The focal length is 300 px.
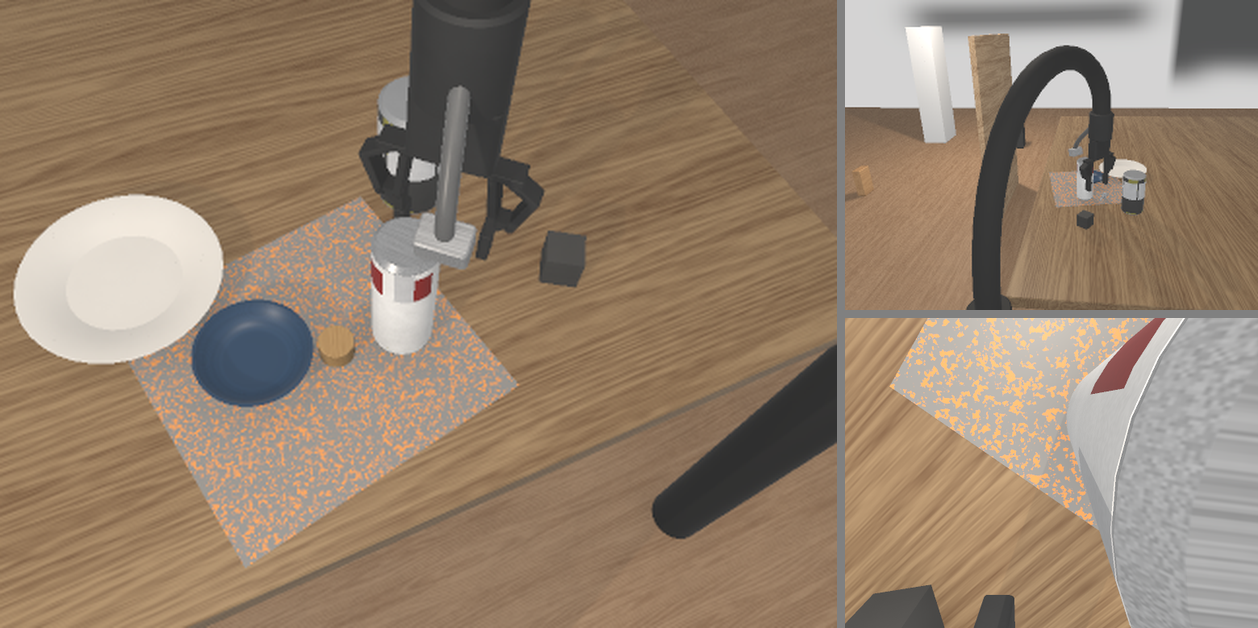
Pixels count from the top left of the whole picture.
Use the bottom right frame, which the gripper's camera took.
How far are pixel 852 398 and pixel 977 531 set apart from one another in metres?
0.09

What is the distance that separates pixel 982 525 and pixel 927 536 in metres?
0.03

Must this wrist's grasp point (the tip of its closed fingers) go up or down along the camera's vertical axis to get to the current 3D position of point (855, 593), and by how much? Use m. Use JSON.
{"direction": "down", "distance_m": 0.022}

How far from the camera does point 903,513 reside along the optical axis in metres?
0.16

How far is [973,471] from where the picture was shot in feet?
0.52

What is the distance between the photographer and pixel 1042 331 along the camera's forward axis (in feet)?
0.46

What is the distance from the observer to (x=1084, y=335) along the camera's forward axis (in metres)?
0.14

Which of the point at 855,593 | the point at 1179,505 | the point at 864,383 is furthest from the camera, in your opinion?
the point at 855,593

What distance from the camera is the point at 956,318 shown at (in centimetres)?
14.0

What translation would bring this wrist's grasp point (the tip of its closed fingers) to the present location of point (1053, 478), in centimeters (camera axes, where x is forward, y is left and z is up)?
(5.7, 1.9, 4.6)

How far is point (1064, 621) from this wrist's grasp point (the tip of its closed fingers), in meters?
0.09

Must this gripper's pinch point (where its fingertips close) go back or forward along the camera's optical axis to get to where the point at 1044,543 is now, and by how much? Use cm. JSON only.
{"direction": "forward", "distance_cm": 6.6}

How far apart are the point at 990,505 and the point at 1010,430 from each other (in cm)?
4.2

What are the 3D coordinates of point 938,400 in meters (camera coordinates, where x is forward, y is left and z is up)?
(0.149, 0.056, 0.036)

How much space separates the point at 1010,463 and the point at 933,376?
0.185ft

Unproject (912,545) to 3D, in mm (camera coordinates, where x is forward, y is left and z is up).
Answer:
(168, 78, -40)

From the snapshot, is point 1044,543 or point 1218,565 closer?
point 1218,565

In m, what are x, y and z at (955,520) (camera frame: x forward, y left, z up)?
(0.164, 0.053, -0.026)

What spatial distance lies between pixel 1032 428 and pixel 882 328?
0.277 feet

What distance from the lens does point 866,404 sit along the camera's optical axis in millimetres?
150

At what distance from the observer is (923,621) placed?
0.523ft

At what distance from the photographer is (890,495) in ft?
0.53

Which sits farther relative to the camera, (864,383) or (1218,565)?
(864,383)

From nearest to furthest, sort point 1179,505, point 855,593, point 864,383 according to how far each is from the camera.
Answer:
point 1179,505, point 864,383, point 855,593

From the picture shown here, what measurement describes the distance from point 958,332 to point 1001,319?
0.069 ft

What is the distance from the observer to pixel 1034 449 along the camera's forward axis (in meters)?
0.15
